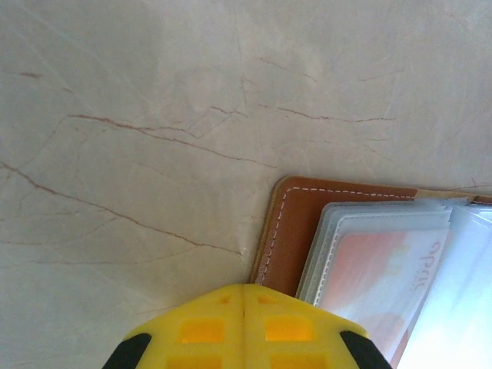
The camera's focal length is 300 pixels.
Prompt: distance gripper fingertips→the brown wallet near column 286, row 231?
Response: The brown wallet near column 286, row 231 lies roughly 2.5 centimetres from the fingertips.

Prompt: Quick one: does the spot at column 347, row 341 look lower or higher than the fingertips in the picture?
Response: In the picture, the spot at column 347, row 341 appears lower than the fingertips.

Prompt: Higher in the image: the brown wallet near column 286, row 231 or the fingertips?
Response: The brown wallet near column 286, row 231 is higher in the image.

